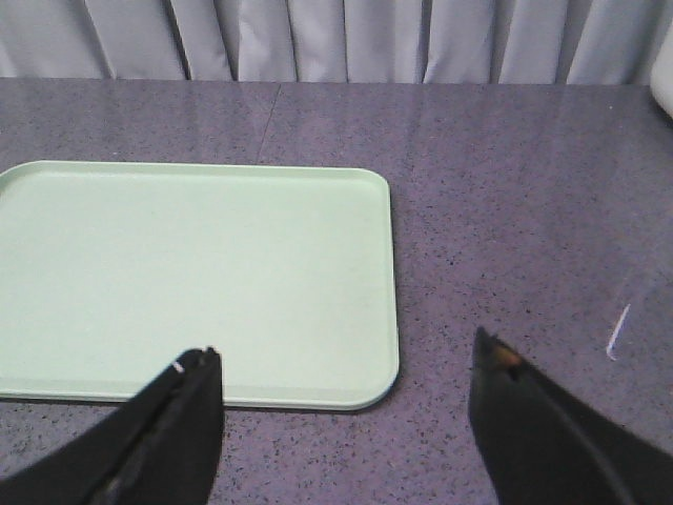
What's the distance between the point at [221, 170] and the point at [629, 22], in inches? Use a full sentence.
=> Measured in 3D, the distance from the point at [221, 170] to the point at [629, 22] is 20.6 in.
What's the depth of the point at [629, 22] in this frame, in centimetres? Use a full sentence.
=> The distance from the camera to the point at [629, 22] is 63.4 cm.
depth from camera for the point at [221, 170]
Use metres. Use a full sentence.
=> The point at [221, 170] is at a depth of 0.516 m.
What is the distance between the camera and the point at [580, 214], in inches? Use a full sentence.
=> The distance from the camera to the point at [580, 214] is 18.4 in.
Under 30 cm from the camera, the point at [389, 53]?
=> nope
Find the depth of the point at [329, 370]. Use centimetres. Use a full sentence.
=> The distance between the lens and the point at [329, 370] is 33.9 cm.
